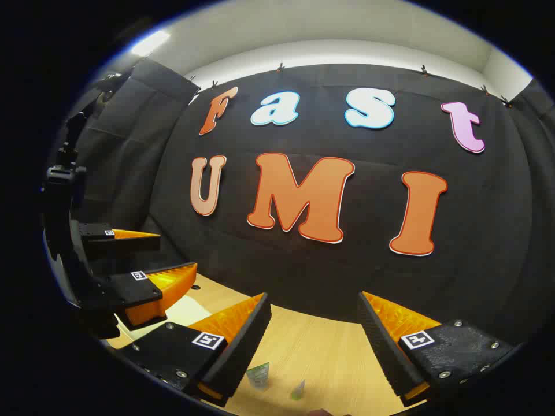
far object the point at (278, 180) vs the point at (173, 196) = point at (173, 196)
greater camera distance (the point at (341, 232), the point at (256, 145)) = point at (256, 145)
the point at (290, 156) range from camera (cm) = 64
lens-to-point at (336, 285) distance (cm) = 56
